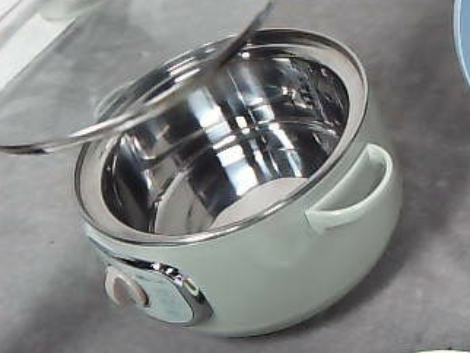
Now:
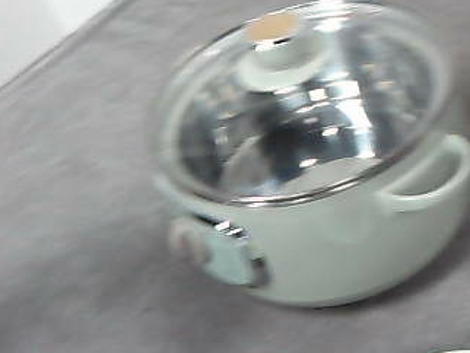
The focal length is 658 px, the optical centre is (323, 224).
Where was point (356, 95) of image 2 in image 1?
[278, 117]
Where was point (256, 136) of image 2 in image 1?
[182, 173]
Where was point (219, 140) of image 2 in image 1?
[146, 182]
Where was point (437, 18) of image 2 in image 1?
[351, 32]
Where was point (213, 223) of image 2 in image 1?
[149, 266]
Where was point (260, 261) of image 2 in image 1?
[201, 297]
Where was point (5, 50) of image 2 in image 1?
out of view
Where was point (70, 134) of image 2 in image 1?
out of view
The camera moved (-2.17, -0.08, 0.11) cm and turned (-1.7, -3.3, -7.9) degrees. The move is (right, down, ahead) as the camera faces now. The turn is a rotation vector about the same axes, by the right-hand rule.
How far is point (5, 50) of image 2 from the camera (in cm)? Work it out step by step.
Same point in image 1: out of view, so can't triangulate
Depth by eye ≈ 158.8 cm
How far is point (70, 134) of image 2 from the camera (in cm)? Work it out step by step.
Same point in image 1: out of view, so can't triangulate
Depth by eye ≈ 79.2 cm
